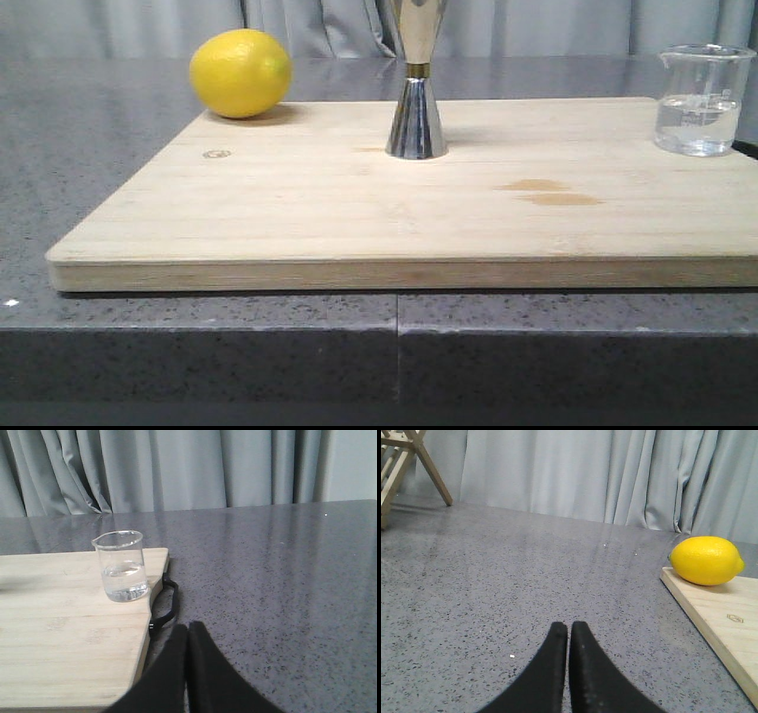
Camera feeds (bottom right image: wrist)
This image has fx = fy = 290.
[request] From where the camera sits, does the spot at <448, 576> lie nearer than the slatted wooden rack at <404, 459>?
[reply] Yes.
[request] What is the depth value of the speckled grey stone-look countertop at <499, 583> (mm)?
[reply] The camera is 364 mm from the speckled grey stone-look countertop at <499, 583>.
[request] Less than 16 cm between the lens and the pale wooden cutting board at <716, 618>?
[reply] No.
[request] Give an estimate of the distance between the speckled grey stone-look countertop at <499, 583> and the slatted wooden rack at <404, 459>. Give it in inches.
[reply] Roughly 12.2 in.
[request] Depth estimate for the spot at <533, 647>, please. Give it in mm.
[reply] It's roughly 258 mm from the lens.
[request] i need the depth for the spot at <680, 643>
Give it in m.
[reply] That's 0.296 m.
